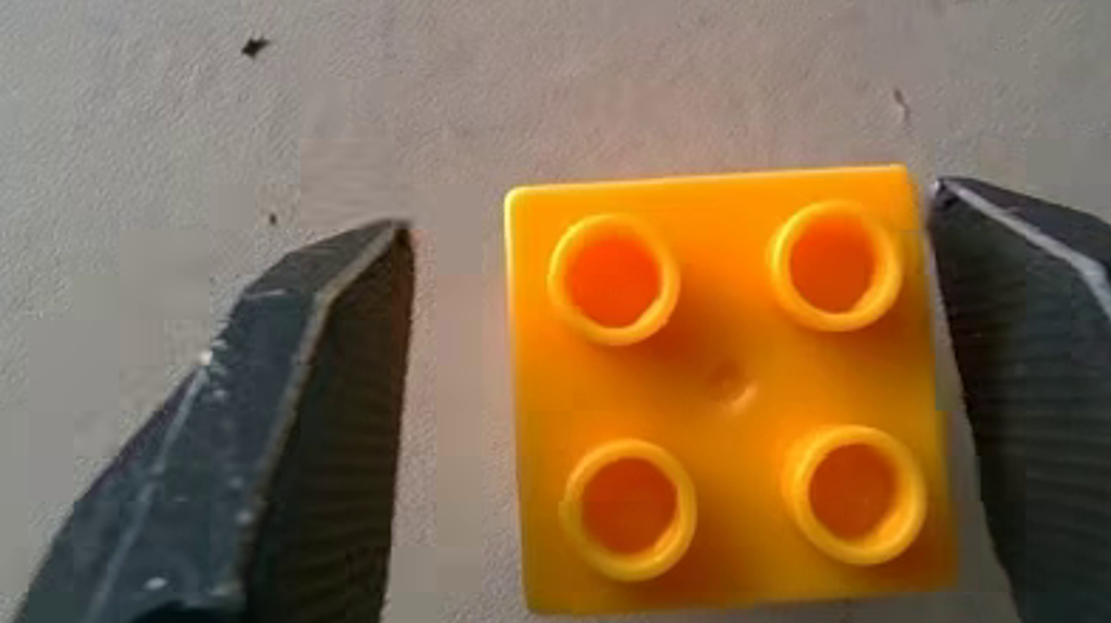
<question>To pick up the cube, how wide is it across? Reply in plain English.</question>
<answer>The physical width of the cube comes out to 3.5 centimetres.</answer>
<question>Along the viewing direction, how far away is the cube? Reply in plain English.</question>
<answer>Judging by eye, the cube is 9.1 centimetres from the camera.</answer>
